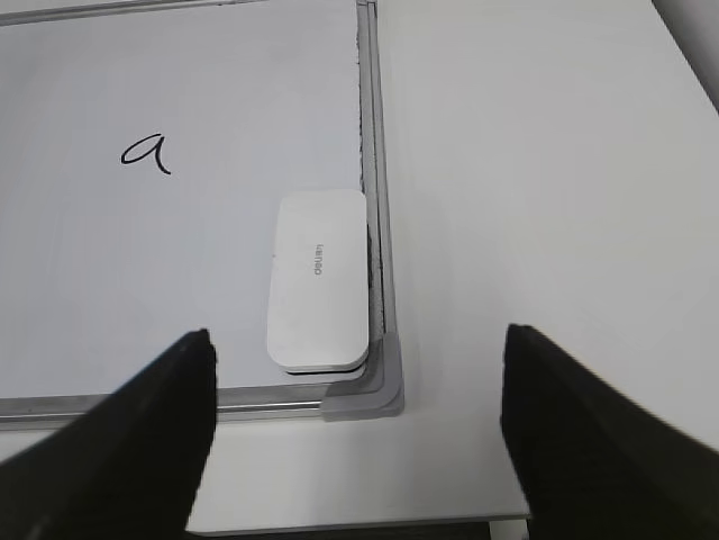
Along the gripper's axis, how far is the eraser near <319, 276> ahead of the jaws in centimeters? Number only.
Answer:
21.4
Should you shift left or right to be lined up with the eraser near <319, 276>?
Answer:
left
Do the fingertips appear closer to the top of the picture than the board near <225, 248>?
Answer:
no
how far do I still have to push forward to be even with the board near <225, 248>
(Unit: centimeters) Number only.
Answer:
26.5
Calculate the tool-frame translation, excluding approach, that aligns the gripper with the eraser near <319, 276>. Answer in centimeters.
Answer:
2.0 to the left, then 8.7 down
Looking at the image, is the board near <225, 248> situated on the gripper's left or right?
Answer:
left
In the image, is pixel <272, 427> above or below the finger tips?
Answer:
below
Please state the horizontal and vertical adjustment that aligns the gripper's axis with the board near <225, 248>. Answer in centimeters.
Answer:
9.0 to the left, then 9.0 down
